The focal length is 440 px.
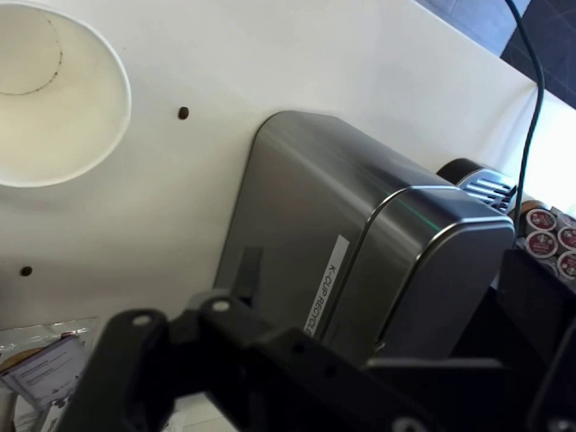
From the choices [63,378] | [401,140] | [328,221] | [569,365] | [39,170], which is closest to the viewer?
[569,365]

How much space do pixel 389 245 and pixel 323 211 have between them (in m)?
0.067

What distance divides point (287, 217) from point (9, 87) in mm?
217

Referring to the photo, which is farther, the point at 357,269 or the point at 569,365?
the point at 357,269

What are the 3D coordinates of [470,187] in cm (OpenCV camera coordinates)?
(25.8, -4.0, 61.8)

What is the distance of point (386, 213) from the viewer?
29.9 centimetres

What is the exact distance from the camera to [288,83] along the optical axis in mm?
410

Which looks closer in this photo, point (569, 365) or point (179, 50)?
point (569, 365)

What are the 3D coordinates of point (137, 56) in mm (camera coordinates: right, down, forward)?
(-111, -118, 327)

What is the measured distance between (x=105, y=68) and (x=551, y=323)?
0.222 metres

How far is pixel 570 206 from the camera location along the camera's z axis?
3.178 feet

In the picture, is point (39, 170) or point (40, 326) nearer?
point (39, 170)

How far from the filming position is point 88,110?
0.259 m

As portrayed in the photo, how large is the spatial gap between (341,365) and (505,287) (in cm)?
9.4

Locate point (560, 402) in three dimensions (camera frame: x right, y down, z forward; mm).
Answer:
(46, 32, 73)

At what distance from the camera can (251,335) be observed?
99 millimetres

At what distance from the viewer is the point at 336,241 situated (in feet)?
1.082

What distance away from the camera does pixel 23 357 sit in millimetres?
394

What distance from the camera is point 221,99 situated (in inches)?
15.03

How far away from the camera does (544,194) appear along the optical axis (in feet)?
2.815

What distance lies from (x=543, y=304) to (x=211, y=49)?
0.308 meters

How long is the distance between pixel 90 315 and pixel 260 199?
19.9 cm

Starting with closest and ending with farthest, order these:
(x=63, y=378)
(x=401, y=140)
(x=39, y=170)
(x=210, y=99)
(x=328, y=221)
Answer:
(x=39, y=170)
(x=328, y=221)
(x=210, y=99)
(x=63, y=378)
(x=401, y=140)
